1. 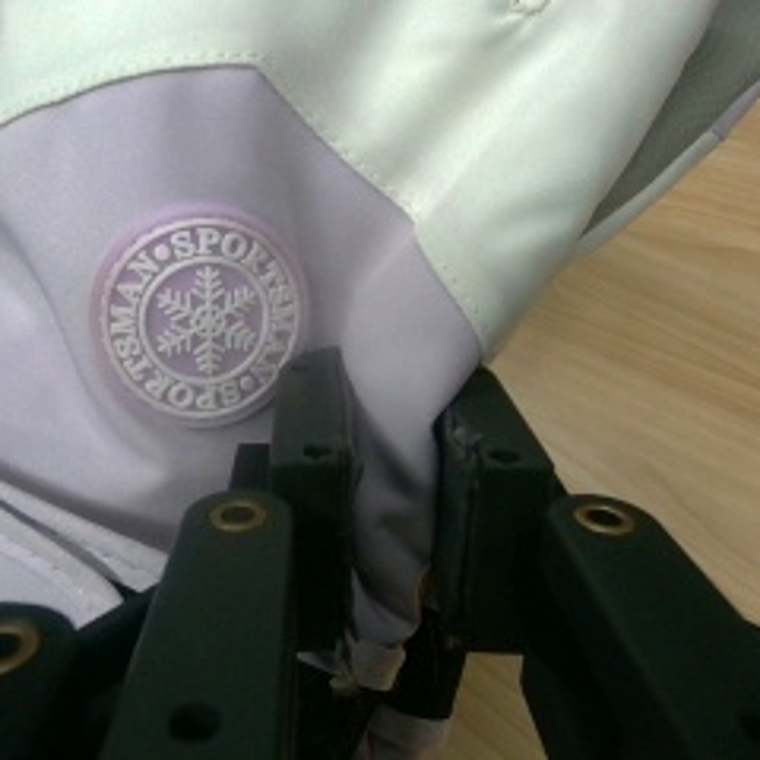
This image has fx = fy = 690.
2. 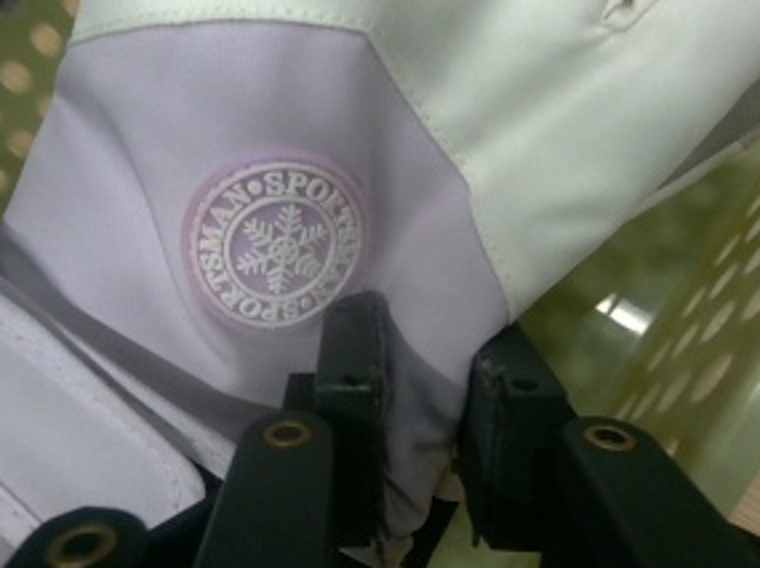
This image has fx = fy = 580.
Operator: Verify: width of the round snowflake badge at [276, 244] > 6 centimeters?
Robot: No
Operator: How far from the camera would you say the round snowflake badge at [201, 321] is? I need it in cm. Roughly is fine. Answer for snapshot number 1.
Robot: 9 centimeters
